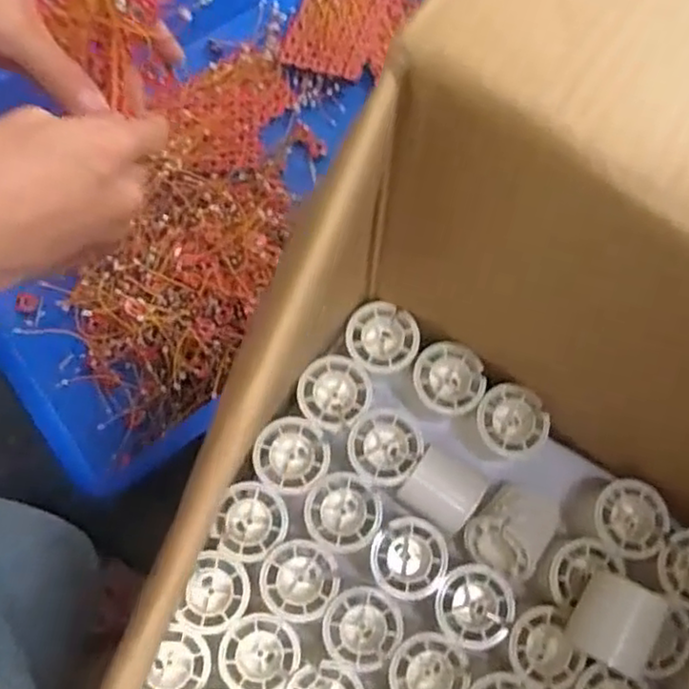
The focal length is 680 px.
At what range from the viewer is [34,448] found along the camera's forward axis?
70.4 centimetres

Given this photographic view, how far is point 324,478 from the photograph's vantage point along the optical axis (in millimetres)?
487

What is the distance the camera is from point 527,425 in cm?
50.5

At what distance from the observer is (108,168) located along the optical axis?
1.054 ft

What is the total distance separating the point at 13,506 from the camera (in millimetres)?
513

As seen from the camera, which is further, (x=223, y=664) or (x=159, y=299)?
(x=159, y=299)

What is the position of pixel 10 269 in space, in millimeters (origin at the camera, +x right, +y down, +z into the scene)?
(-150, -33, 311)

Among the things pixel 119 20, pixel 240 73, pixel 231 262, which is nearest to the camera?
pixel 119 20

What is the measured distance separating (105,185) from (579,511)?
413 mm

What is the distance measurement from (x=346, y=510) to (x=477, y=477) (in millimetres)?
102

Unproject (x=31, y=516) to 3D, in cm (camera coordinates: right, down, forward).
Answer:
(-23.3, 12.9, 51.2)

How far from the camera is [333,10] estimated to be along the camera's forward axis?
757 mm

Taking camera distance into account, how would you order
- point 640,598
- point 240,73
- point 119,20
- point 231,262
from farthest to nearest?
point 240,73
point 231,262
point 640,598
point 119,20

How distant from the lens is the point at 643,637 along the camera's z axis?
41.8 centimetres

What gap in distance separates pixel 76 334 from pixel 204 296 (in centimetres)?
13.7

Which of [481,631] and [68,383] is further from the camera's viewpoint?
[68,383]

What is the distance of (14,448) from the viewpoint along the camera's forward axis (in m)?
0.700

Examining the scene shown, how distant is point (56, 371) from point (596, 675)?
53.6 cm

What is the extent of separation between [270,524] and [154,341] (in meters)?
0.236

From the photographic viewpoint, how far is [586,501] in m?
0.529

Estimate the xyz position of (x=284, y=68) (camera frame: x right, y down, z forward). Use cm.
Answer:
(-6.5, -30.0, 75.2)

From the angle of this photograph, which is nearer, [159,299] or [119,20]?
[119,20]

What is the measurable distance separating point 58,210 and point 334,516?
0.947 ft
